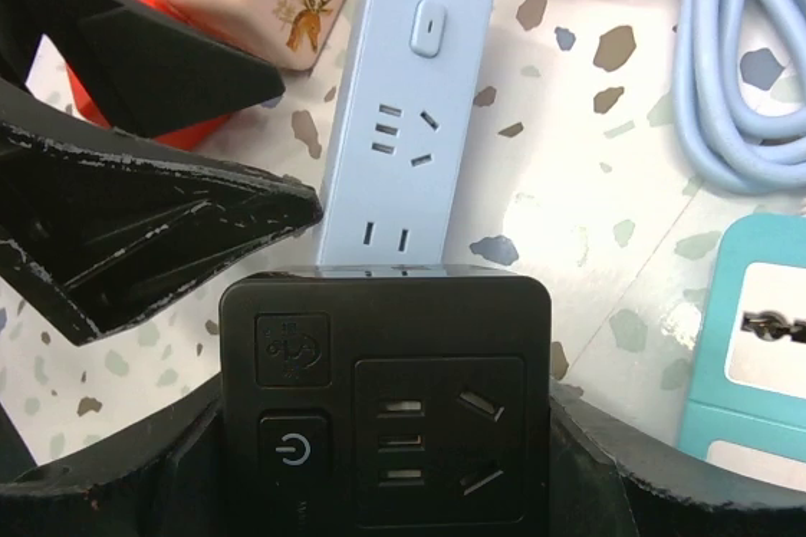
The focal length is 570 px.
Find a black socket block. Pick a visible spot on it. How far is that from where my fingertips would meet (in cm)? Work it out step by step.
Where the fingertips would meet: at (385, 369), depth ~ 14.9 cm
Black socket block: at (387, 389), depth ~ 10.2 cm
Forward = object depth - fingertip depth = 10.2 - 14.9 = -4.7 cm
Right of the fingertips ~ 0.1 cm
Down from the fingertips ~ -0.2 cm
Distance = sqrt(forward**2 + right**2 + down**2) = sqrt((-4.7)**2 + 0.1**2 + (-0.2)**2) = 4.7 cm
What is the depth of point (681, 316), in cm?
18.5
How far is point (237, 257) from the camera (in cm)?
18.4
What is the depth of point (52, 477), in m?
0.072
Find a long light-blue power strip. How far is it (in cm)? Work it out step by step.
Pixel: (410, 81)
Edges: (339, 93), (469, 118)
Apparent span = sqrt((469 - 339)**2 + (118 - 93)**2) = 132 px
Real span ~ 4.3 cm
Distance = focal length * real span / apparent span = 570 * 4.3 / 132 = 18.6 cm
